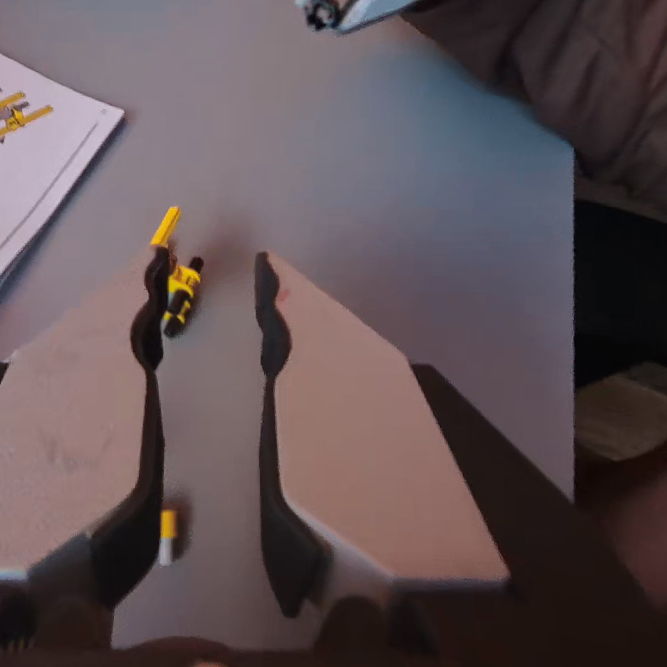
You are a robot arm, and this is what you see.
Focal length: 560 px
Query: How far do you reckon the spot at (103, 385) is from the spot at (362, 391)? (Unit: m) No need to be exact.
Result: Estimated: 0.04 m.
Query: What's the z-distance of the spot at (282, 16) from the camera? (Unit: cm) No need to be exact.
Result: It's 30 cm away.
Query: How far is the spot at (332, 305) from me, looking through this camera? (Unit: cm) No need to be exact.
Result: The camera is 11 cm from the spot at (332, 305).
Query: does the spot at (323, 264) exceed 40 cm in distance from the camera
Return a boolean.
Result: False
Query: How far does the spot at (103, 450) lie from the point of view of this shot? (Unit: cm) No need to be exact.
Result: It's 7 cm away.
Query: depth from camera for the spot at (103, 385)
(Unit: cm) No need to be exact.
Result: 8 cm from the camera.
